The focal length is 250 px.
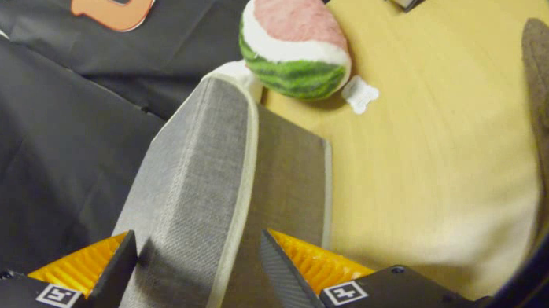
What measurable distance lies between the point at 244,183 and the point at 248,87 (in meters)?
0.309

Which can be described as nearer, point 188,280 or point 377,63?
point 188,280

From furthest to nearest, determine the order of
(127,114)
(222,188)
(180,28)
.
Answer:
1. (127,114)
2. (180,28)
3. (222,188)

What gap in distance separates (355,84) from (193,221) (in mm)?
294

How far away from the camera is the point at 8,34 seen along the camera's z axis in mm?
530

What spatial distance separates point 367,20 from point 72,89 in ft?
3.484

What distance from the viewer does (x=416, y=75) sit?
255 millimetres

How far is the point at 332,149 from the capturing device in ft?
1.064

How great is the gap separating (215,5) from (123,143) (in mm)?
694

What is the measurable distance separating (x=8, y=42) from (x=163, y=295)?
4.336 ft

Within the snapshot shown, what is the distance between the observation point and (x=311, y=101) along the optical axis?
400 mm

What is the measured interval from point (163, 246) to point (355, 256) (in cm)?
18.7

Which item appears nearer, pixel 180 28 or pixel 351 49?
pixel 351 49

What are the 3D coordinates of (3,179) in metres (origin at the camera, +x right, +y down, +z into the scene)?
(-0.963, 0.171, 0.523)

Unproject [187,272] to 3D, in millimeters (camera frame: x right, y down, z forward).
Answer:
(-44, 82, 128)

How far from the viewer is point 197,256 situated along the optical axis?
136mm

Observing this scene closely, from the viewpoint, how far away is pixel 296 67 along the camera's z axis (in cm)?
29.7

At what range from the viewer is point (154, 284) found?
0.382 feet

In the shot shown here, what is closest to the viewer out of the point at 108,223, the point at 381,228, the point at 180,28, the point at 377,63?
the point at 381,228

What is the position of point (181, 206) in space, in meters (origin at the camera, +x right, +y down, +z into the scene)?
(-0.054, 0.038, 0.143)

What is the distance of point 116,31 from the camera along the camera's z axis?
24.76 inches

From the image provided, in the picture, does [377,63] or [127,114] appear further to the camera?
[127,114]

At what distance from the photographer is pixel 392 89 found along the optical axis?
0.282 m
